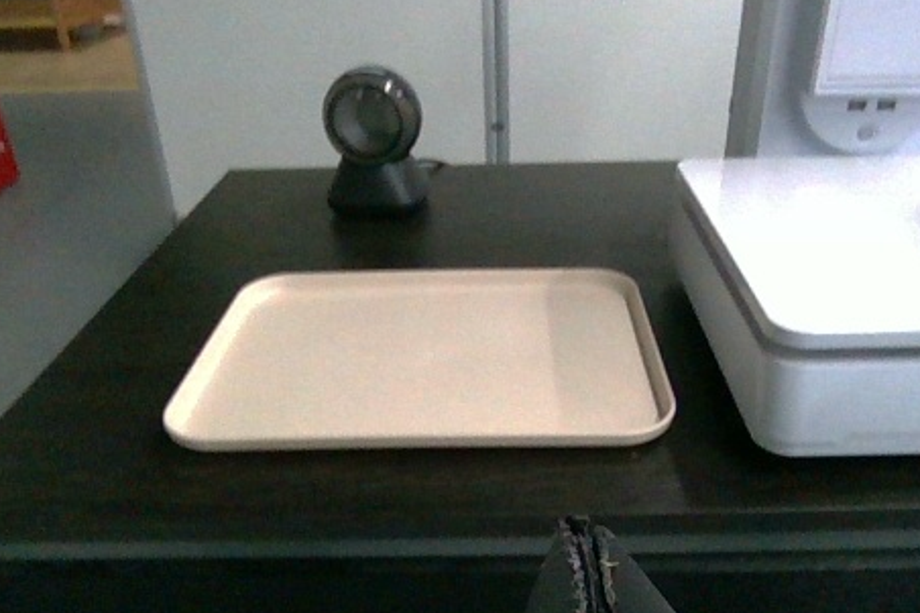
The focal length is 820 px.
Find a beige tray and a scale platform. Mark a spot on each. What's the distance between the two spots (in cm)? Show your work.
Beige tray: pixel (481, 355), depth ≈ 54.9 cm
Scale platform: pixel (825, 369), depth ≈ 39.9 cm
Gap across the image ≈ 17.3 cm
Depth gap = 54.9 - 39.9 = 15.0 cm
Distance = sqrt(gap across the image^2 + depth gap^2) = sqrt(17.3^2 + 15.0^2) = 22.9 cm
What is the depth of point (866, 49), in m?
0.622
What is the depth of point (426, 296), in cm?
62.6
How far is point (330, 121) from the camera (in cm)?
75.4
